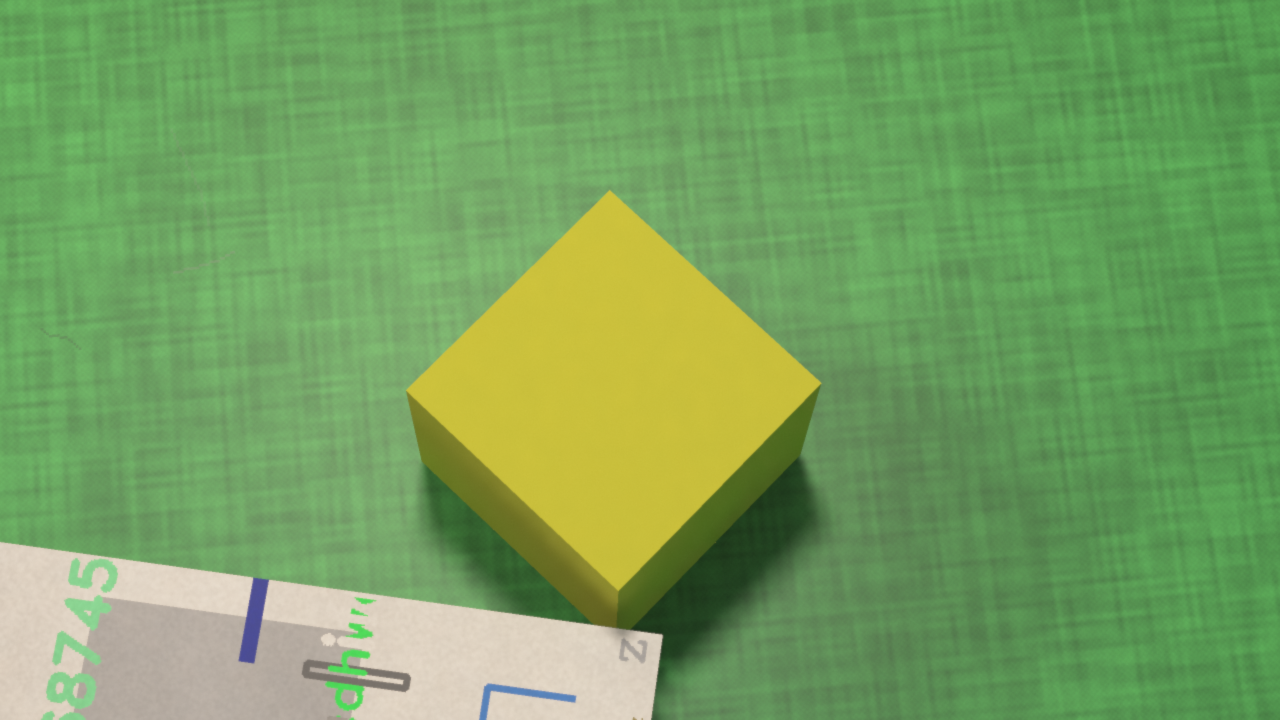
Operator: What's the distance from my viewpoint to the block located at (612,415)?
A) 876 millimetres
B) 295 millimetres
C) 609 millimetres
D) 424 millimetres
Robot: D
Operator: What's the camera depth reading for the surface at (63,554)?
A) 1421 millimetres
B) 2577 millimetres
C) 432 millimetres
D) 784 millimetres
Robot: C
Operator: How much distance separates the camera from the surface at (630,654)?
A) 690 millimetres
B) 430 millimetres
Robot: B
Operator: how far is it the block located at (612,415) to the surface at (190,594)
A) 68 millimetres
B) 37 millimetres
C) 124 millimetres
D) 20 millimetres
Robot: A
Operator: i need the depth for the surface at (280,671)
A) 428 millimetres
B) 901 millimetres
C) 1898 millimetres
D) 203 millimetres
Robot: A
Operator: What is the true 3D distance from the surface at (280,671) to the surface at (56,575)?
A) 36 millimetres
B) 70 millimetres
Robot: A
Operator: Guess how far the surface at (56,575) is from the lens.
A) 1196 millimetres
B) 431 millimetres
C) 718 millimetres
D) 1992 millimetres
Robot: B
